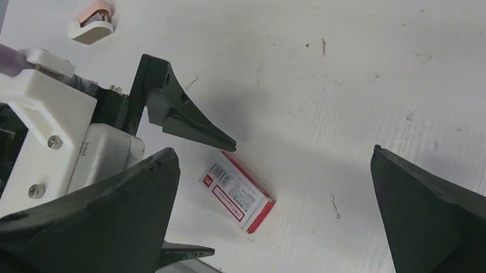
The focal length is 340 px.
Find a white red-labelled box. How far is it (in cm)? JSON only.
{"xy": [245, 199], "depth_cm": 30.9}
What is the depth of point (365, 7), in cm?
29.4
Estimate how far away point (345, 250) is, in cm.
27.7
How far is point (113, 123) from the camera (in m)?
0.144
